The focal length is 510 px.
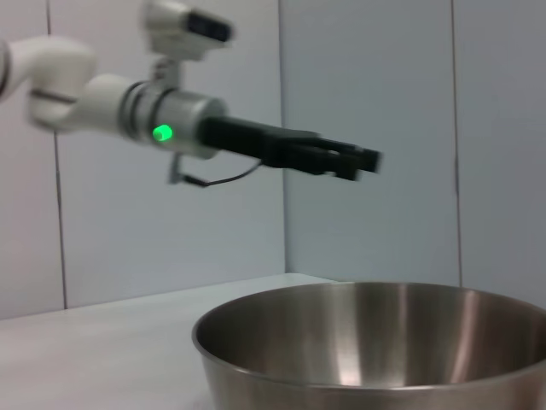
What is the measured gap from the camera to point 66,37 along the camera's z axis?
2.558 ft

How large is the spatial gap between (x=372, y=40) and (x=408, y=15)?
76mm

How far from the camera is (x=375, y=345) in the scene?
1.350ft

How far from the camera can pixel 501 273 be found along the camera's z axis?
0.661m

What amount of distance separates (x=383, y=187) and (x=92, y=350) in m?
0.482

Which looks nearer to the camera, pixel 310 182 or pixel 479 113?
pixel 479 113

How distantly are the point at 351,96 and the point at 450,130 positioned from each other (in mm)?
206

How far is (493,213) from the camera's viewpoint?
0.662 metres

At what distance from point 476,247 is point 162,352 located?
1.379 ft

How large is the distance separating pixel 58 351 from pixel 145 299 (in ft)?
0.852

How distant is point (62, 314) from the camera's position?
29.26 inches

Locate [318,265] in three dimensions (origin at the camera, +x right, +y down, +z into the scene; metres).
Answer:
(0.075, 0.110, 0.965)

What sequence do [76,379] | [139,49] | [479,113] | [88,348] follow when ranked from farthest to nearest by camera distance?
[139,49] → [479,113] → [88,348] → [76,379]

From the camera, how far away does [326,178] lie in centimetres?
92.9

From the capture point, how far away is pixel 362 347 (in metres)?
0.413

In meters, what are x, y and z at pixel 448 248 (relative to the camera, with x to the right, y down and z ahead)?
(0.236, 0.058, 0.725)

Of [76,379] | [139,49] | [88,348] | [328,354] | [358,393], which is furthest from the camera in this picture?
[139,49]

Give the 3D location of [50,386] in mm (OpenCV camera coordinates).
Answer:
(-203, 160, 464)

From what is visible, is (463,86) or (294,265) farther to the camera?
(294,265)

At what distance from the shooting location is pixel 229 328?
37.4cm

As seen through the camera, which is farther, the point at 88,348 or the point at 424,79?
the point at 424,79

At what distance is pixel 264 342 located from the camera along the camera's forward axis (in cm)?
39.6

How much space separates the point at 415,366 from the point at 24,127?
63.8cm
